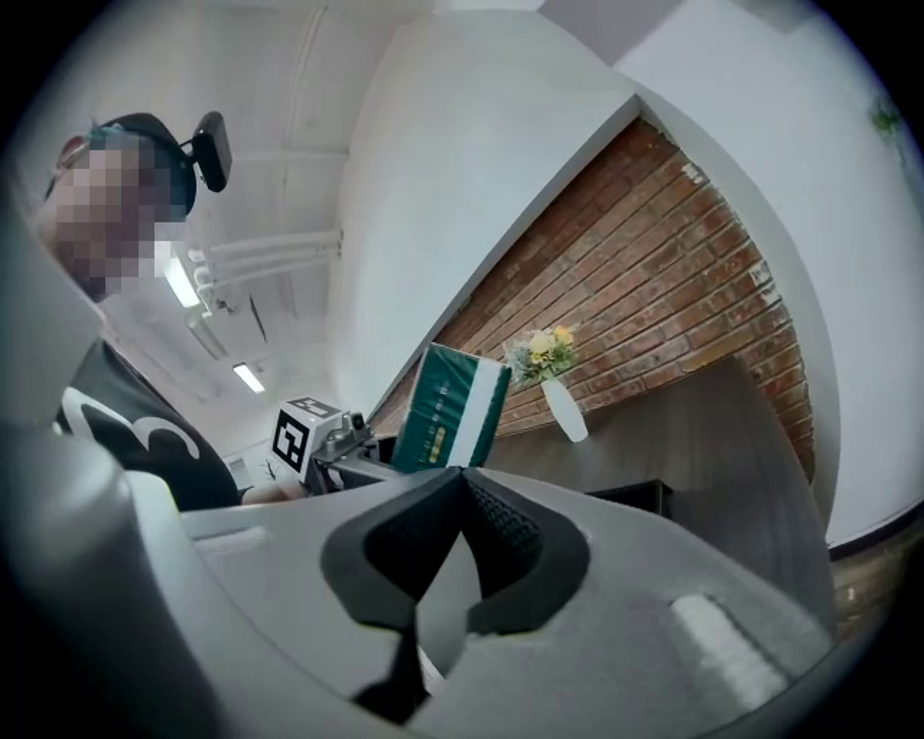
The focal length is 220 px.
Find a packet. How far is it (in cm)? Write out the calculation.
Location: (451, 409)
Edges: (409, 404), (495, 430)
Span in pixels = sqrt((495 - 409)^2 + (430 - 404)^2) = 90 px
True span ≈ 6.9 cm
Distance = focal length * true span / span in pixels = 220 * 6.9 / 90 = 16.9 cm
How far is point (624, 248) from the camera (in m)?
0.496
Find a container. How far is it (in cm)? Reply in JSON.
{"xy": [635, 495], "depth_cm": 20.1}
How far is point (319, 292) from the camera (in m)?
2.341
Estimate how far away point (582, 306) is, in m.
0.647
